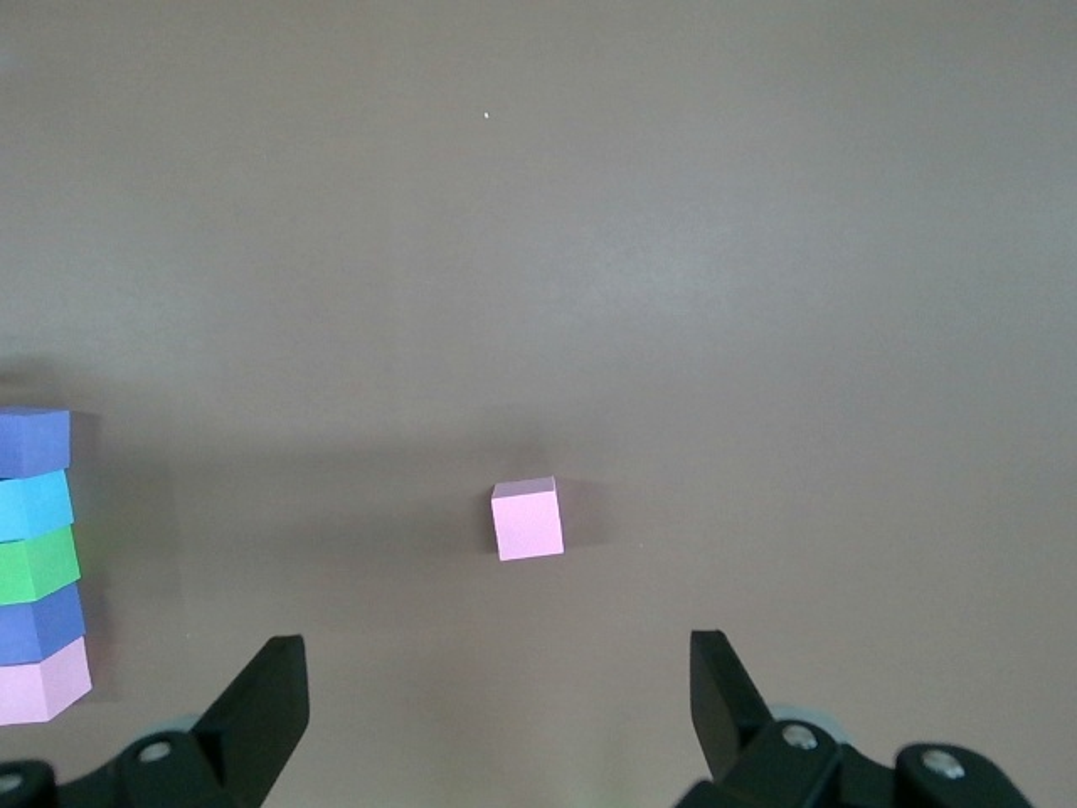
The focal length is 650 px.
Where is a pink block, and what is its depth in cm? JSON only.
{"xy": [529, 519], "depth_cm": 60.5}
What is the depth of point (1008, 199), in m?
0.619
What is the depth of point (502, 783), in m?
0.694
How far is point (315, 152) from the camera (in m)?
0.627
